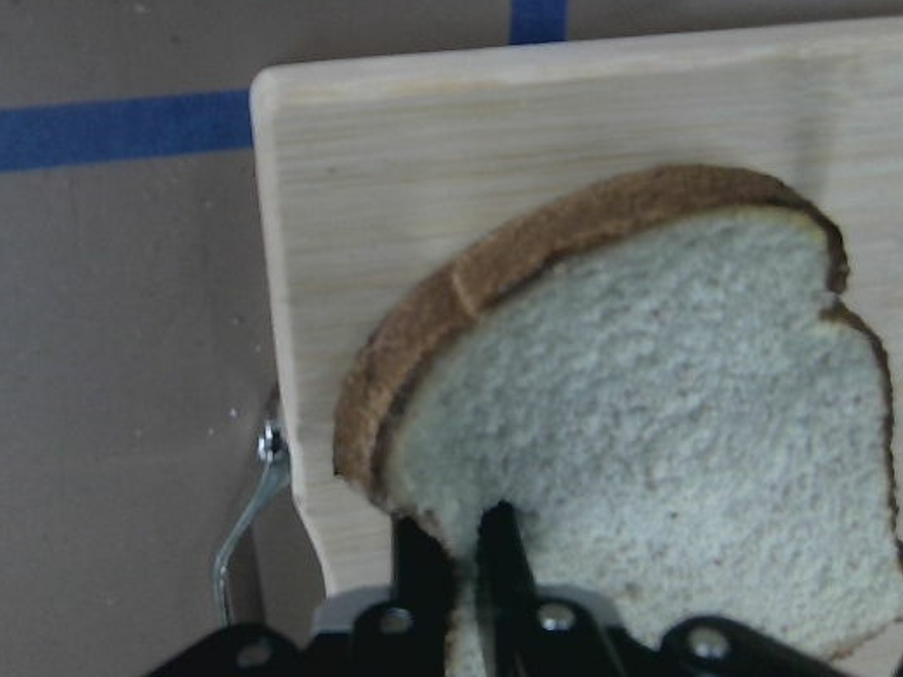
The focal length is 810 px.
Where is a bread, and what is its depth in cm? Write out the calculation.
Location: (639, 365)
Edge pixels: (338, 468), (890, 392)
Span in the image = sqrt((890 - 338)^2 + (468 - 392)^2) = 557 px
Actual span ≈ 10.0 cm
Distance = focal length * actual span / span in the image = 810 * 10.0 / 557 = 14.5 cm
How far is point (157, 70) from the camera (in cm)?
12.5
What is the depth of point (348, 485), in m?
0.150
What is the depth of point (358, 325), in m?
0.135
